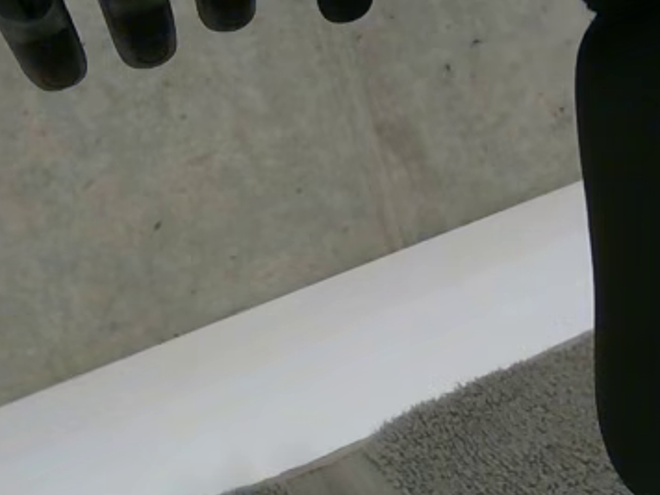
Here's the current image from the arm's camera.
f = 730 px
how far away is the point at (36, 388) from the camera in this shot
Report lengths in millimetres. approximately 637mm
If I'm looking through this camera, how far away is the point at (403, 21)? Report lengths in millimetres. approximately 694mm
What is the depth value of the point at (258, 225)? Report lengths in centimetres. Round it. approximately 68cm
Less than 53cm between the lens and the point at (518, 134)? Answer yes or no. no
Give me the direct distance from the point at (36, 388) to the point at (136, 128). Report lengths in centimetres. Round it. approximately 24cm
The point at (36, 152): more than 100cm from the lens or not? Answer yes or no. no
